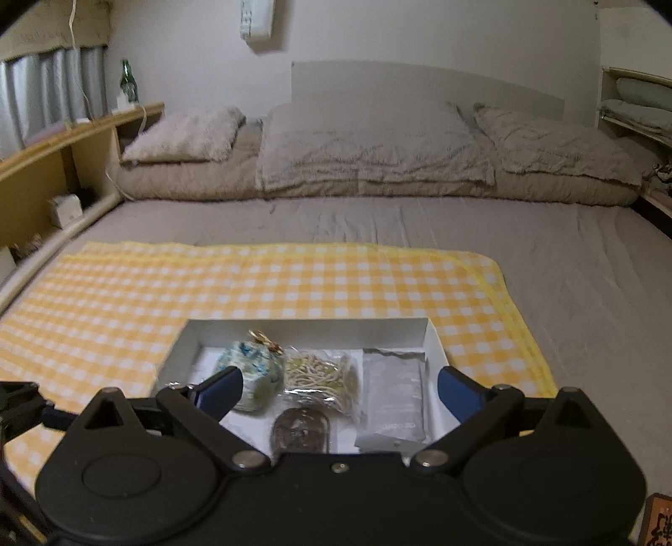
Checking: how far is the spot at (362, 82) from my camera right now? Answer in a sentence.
The estimated depth of the spot at (362, 82) from the camera is 38.8 inches.

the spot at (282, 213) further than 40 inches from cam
no

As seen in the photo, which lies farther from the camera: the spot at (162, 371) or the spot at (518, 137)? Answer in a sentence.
Of the spot at (162, 371) and the spot at (518, 137), the one sitting further away is the spot at (518, 137).

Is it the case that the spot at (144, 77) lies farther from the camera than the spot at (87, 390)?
yes

